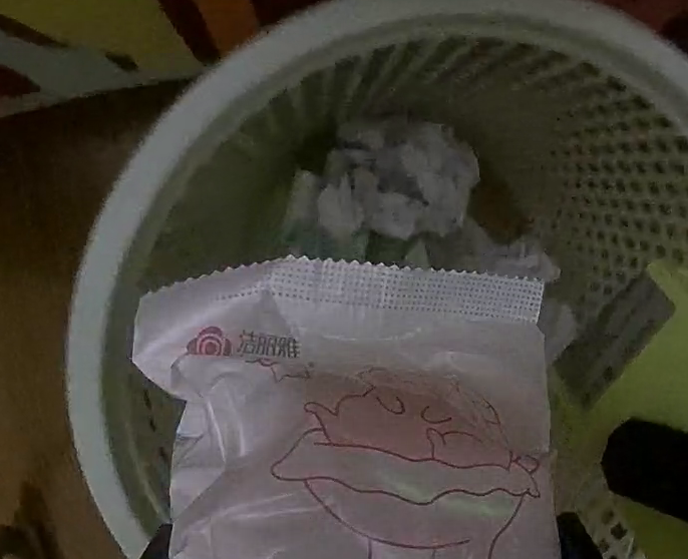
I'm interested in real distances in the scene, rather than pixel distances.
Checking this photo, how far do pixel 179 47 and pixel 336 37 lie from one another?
0.234 feet

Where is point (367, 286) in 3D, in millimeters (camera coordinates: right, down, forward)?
(4, 1, 114)

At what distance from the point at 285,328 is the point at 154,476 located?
0.114 metres

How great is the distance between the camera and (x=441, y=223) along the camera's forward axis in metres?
0.297

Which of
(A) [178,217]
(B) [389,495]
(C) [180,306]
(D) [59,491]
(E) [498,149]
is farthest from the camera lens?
(D) [59,491]

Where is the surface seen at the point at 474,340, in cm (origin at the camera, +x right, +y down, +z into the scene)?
(2.4, 1.1, 11.2)

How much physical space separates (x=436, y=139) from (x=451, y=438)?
0.710 feet

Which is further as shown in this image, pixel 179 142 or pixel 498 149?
pixel 498 149

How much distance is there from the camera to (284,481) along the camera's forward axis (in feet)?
0.286

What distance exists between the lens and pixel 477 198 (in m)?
0.325

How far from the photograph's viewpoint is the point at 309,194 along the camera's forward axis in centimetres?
30.3

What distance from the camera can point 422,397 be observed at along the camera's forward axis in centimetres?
10.1

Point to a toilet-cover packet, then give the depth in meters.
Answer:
[356, 534], 0.082 meters

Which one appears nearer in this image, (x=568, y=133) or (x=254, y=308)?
(x=254, y=308)

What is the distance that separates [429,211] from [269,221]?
0.080 m

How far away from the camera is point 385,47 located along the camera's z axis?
0.527 feet

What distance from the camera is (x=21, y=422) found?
0.375m

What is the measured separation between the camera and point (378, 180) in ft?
0.934
